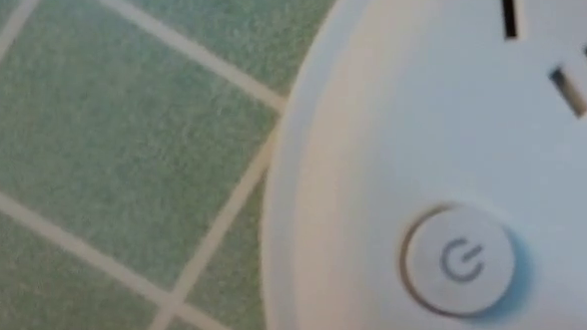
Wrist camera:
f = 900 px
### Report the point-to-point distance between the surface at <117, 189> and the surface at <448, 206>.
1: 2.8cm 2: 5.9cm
2

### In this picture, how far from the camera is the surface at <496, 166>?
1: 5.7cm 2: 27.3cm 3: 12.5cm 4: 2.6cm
3

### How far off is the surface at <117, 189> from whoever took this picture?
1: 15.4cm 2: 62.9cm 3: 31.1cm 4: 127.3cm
1

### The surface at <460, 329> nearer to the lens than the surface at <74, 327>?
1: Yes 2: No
1

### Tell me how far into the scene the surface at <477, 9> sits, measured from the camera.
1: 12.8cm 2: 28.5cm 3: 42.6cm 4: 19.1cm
1

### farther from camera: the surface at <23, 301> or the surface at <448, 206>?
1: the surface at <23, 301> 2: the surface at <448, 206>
1

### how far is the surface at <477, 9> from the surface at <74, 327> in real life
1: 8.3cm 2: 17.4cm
1

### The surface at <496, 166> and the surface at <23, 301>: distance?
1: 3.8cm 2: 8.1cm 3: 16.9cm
2

